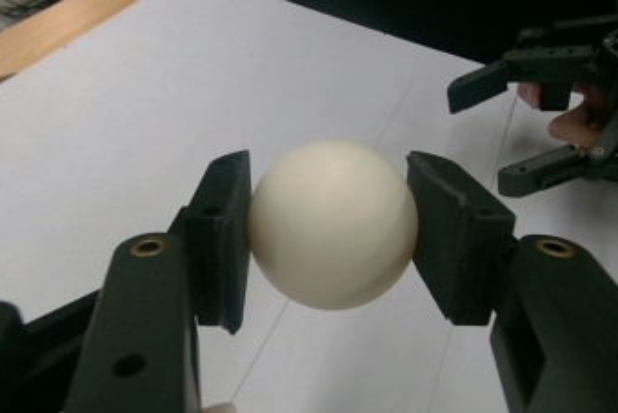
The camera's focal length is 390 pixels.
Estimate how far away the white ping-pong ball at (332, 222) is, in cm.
10.1
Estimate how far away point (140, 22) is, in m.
0.399
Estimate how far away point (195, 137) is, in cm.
30.8
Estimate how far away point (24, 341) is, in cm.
6.5
